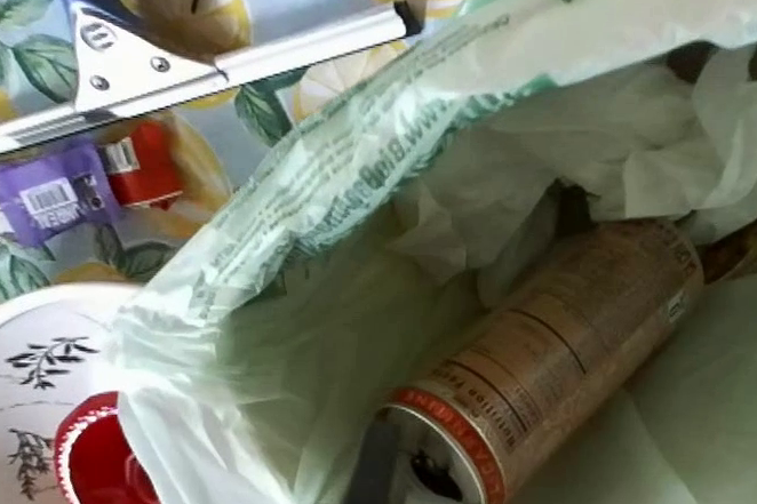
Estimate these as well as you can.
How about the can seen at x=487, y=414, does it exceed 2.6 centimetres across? Yes.
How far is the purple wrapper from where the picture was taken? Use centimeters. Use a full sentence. The purple wrapper appears at a camera distance of 45.0 centimetres.
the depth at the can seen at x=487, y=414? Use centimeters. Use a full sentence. From the lens, the can seen at x=487, y=414 is about 27.8 centimetres away.
